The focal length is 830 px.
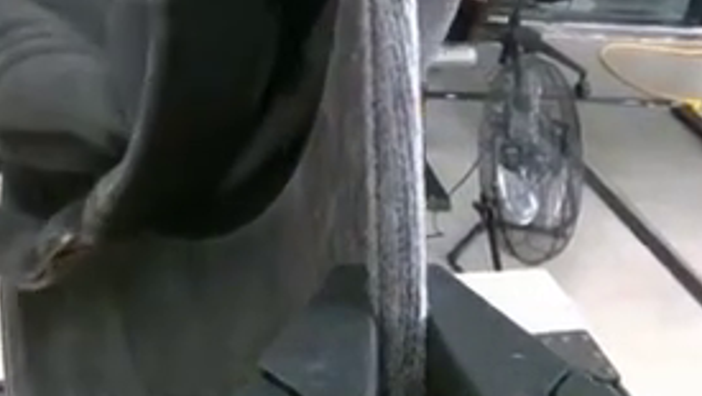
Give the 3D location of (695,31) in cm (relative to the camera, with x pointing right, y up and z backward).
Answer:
(184.9, 89.7, -446.3)

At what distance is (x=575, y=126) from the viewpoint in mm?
2395

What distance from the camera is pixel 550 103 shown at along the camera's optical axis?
7.687ft

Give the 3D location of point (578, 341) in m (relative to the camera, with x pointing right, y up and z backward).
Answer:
(0.202, -0.127, -0.755)

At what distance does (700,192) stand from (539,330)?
8.060 feet

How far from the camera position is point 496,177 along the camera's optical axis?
2084 mm

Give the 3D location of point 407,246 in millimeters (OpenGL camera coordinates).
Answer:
(6, -5, -92)

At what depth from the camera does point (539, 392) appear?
71 millimetres

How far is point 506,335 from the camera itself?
0.083 meters

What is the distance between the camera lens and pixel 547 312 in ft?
2.621

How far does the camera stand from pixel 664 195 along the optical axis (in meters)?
2.916

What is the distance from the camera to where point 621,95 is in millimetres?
3618

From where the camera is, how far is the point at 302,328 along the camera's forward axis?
85 millimetres

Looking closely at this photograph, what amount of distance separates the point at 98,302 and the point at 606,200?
2804mm
